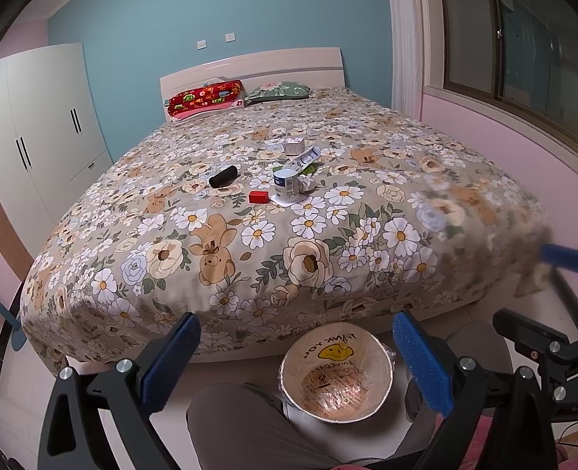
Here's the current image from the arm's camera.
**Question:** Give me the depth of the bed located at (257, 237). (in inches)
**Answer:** Somewhere near 17.0 in.

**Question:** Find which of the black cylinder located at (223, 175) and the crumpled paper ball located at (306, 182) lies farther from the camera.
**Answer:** the black cylinder

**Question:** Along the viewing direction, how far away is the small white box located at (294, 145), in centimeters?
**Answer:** Roughly 70.7 cm.

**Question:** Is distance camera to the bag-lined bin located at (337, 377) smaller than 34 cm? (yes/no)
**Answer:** no

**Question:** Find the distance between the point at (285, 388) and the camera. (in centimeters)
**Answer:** Close to 44.0 cm.

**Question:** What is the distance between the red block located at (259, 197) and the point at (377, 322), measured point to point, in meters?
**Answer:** About 0.449 m.

